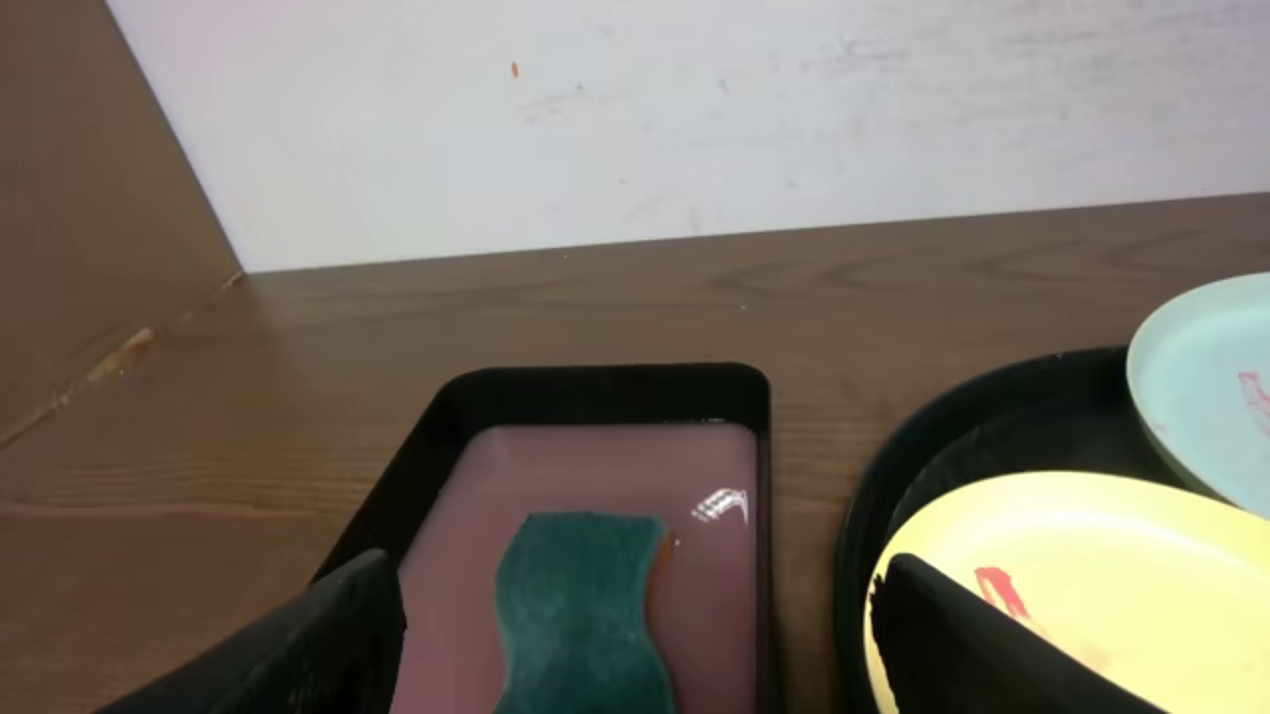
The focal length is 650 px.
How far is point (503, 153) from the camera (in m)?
0.579
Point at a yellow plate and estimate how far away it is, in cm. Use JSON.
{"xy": [1118, 562], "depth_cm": 25.8}
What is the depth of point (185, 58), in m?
0.566
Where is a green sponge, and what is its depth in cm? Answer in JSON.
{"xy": [570, 586], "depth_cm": 25.9}
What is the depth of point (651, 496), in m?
0.331
